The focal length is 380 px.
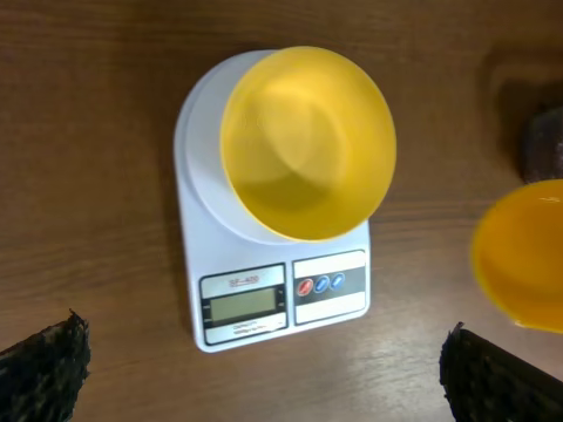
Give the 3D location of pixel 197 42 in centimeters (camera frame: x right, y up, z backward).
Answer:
(-6.5, 13.0, -29.2)

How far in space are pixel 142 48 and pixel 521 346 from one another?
48.4 centimetres

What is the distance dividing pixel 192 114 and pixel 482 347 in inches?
8.80

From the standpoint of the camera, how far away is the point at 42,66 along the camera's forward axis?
0.255 m

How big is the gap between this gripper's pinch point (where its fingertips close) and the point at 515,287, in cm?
13.1

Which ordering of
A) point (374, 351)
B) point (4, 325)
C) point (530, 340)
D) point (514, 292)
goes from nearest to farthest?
point (514, 292)
point (4, 325)
point (374, 351)
point (530, 340)

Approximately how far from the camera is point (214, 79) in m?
0.261

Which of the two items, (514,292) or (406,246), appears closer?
(514,292)

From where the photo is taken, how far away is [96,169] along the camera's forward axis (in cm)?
26.8

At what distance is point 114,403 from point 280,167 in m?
0.214

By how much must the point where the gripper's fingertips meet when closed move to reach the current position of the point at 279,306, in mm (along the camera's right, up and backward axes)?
(2, -42, -208)

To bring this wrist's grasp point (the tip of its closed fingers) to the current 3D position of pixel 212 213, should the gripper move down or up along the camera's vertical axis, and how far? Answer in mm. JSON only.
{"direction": "up", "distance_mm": 32}

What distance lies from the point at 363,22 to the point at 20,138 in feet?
0.963

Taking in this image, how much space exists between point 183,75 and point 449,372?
0.876 ft

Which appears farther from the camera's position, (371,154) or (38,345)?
(371,154)

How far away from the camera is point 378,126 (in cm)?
26.1

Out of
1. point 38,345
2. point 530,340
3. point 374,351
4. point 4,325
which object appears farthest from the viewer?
point 530,340

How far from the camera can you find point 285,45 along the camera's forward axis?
31.8 centimetres

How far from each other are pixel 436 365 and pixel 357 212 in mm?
226

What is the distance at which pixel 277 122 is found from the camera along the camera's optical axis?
273mm

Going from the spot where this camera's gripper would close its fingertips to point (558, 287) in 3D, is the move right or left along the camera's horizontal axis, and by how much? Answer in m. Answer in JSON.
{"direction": "right", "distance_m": 0.125}

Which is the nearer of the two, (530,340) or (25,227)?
(25,227)

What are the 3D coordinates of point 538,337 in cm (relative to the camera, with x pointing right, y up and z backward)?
(29.4, -14.4, -43.9)

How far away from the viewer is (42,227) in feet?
0.842

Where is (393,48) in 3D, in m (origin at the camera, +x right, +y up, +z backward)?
(0.104, 0.152, -0.358)

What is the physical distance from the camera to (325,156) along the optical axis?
287 mm

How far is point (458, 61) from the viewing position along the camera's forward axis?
0.386 m
